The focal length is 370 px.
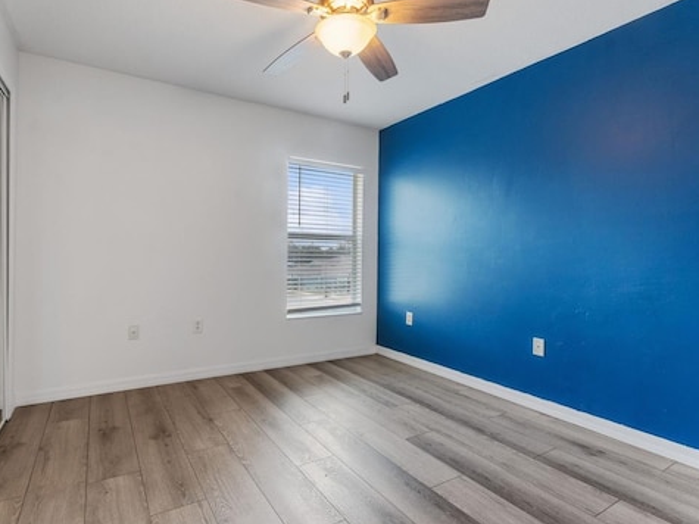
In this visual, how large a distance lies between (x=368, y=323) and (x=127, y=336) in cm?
237

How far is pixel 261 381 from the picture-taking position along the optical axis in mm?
3055

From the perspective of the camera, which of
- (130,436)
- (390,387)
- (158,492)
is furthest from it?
(390,387)

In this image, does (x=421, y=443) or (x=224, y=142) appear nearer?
(x=421, y=443)

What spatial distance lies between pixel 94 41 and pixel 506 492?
11.4 ft

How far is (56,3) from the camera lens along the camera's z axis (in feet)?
6.12

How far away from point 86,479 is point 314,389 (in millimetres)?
1607

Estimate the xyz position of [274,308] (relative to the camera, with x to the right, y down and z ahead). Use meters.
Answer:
(-0.73, 0.43, 3.46)

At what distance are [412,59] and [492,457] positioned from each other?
2.53 m

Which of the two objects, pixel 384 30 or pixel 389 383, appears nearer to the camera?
pixel 384 30

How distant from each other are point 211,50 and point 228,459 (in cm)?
252

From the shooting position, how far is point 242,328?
3285 millimetres

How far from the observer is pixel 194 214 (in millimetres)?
3011

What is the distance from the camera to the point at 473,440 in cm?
228

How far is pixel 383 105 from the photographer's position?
3428 mm

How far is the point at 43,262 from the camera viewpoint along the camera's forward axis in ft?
7.93

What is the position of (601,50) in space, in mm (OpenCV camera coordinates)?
(1540, -1313, 2436)

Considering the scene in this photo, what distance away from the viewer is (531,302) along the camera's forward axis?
111 inches

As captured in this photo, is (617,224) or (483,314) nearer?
(617,224)

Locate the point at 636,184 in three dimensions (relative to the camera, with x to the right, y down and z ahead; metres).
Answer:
(1.66, -0.46, 2.34)

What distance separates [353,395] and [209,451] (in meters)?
1.21

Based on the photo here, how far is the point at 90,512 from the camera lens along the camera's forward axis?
4.78ft

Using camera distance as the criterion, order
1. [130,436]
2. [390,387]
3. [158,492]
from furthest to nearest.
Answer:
1. [390,387]
2. [130,436]
3. [158,492]
